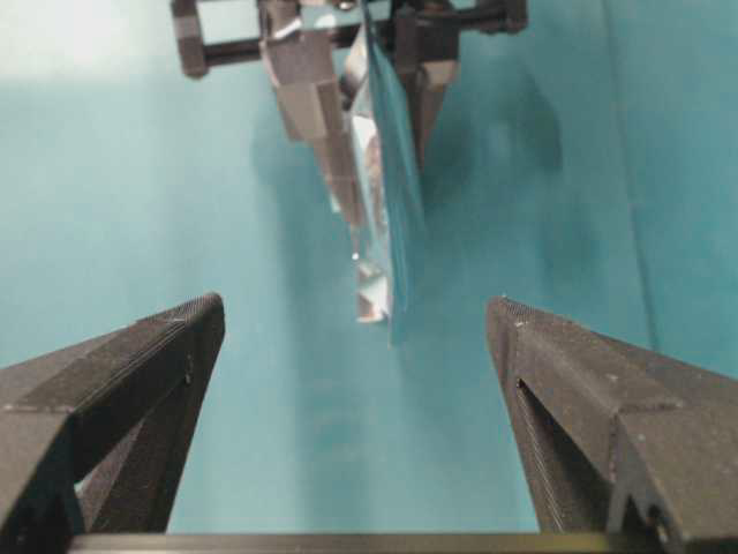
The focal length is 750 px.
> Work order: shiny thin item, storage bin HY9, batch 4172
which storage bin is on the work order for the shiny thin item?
Bin HY9
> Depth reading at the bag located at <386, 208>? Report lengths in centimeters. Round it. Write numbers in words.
Twenty-five centimetres.
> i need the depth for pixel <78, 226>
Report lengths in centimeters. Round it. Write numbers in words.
Thirty-nine centimetres.
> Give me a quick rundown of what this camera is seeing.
Two dark ribbed gripper fingers stick in from the bottom corners over a teal surface. At the top, another mechanical gripper is by a thin, shiny blue and silver item seen nearly edge-on. The rest of the surface looks mostly clear.
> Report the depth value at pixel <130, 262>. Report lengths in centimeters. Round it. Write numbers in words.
Thirty-nine centimetres.
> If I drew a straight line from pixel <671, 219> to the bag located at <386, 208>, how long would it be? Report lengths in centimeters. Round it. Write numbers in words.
Twenty-two centimetres.
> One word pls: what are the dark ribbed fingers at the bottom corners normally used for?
Gripping
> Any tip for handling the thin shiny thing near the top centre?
Pinch it gently by its edge, since it looks thin and could crease.
